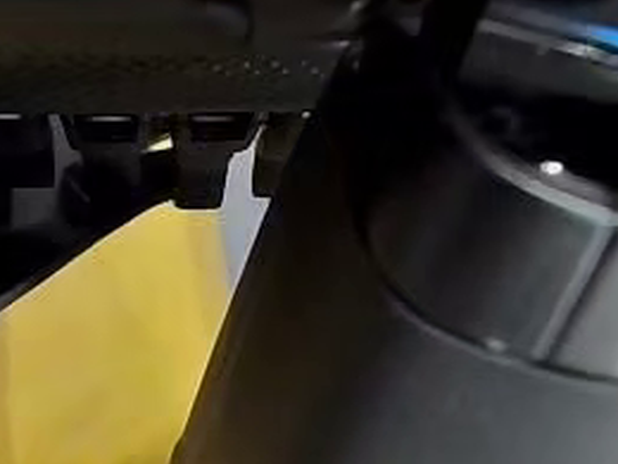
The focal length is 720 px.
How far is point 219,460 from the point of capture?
0.215 ft

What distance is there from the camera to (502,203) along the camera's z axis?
51mm

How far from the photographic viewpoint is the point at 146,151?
11.5 cm

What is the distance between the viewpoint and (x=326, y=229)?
0.06 m

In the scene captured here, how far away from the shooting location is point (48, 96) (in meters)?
0.07

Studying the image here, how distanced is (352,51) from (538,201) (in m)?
0.02

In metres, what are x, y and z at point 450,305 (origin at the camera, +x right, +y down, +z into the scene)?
(0.010, 0.005, 0.053)

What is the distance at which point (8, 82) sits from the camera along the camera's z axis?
0.224 ft

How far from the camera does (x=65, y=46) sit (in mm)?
59

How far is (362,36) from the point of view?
0.195ft

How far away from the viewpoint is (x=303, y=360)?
0.191 feet

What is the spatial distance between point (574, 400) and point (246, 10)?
37 millimetres

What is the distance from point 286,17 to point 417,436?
34 millimetres

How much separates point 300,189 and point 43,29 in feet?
0.08

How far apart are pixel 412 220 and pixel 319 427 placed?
0.02 m

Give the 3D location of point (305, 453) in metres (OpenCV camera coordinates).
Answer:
(0.000, 0.018, 0.059)

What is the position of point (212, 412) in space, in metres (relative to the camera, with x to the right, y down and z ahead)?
(-0.009, 0.017, 0.067)
